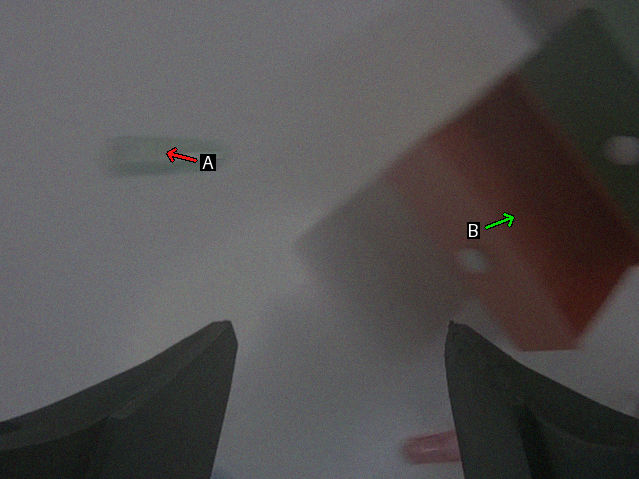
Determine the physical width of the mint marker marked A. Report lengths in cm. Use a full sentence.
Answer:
To fit around the mint marker marked A, the fingers should spread 2.9 centimetres.
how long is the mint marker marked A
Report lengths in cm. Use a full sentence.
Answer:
The object referred to as the mint marker marked A is roughly 9.7 centimetres long.
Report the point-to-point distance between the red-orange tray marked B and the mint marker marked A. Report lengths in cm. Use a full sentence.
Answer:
The 3D distance between the red-orange tray marked B and the mint marker marked A comes to 28.7 centimetres.
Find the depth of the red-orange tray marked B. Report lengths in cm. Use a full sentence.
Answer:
The red-orange tray marked B has a depth from the camera of 44.5 centimetres.
